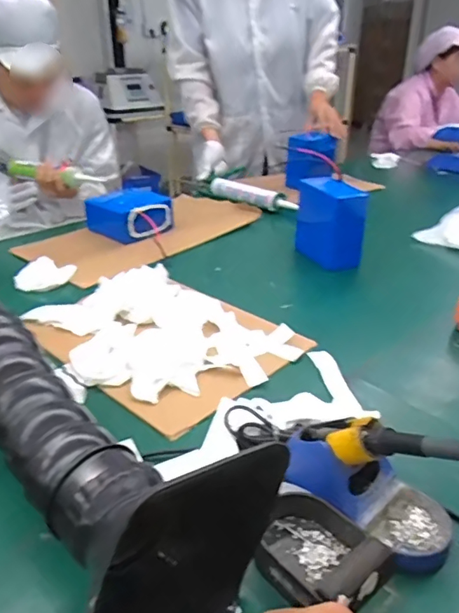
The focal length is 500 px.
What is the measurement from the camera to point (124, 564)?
1.145ft

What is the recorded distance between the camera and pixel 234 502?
0.378 m

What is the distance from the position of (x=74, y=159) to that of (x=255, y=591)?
1224 mm

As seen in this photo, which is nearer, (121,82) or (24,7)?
(24,7)

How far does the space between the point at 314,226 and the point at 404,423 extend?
46.8 cm

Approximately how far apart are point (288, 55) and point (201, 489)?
4.161 ft

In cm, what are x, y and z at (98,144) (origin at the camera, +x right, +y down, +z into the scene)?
(-36.0, -44.6, 137.5)

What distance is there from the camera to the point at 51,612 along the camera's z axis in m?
0.373

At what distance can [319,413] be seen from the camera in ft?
1.778

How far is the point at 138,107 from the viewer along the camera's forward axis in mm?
2653

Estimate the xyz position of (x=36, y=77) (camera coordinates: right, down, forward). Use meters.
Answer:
(-0.443, -0.526, 1.146)

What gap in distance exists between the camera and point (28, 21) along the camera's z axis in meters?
1.112

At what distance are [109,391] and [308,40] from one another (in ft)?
3.788

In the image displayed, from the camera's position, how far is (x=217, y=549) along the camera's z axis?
36.5 centimetres

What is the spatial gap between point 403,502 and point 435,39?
1.780 m

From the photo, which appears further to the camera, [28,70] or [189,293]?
[28,70]

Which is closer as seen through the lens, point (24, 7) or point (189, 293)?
point (189, 293)

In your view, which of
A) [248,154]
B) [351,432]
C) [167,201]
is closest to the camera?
[351,432]

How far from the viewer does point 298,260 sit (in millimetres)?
994

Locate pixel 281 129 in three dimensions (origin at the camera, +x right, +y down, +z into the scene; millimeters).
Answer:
(145, -497, 1401)

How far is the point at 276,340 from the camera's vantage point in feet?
2.259

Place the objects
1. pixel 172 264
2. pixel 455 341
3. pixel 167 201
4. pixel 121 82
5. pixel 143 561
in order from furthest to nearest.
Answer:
pixel 121 82 → pixel 167 201 → pixel 172 264 → pixel 455 341 → pixel 143 561

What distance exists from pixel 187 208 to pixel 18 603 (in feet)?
3.124
